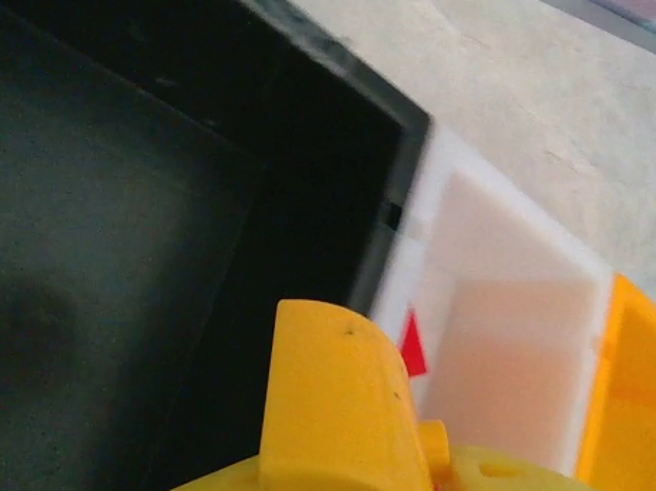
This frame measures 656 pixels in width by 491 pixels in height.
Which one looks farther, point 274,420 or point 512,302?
point 512,302

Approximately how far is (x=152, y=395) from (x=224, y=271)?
0.162 feet

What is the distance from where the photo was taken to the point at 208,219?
0.207 metres

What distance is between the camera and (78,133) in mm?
183

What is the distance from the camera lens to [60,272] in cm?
18.0

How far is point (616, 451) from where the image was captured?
0.303 metres

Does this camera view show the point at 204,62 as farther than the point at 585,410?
No

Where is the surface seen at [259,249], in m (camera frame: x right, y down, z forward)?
(-0.023, 0.002, 0.199)

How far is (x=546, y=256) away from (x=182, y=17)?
6.03 inches

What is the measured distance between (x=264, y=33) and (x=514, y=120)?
0.219 meters

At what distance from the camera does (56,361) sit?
0.178 m

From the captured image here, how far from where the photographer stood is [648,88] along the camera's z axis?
421 millimetres

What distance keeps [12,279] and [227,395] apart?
0.237 feet

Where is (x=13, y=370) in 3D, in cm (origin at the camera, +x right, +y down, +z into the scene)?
(-9.3, 3.7, 17.2)

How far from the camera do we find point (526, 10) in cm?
33.0

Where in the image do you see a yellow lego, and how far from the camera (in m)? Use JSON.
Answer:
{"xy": [338, 454], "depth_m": 0.056}

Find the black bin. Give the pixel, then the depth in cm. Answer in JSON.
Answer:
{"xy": [136, 246], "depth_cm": 19.3}

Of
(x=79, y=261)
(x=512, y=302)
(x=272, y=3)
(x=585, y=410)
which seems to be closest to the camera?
(x=272, y=3)

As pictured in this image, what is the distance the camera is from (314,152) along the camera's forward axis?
0.622 feet
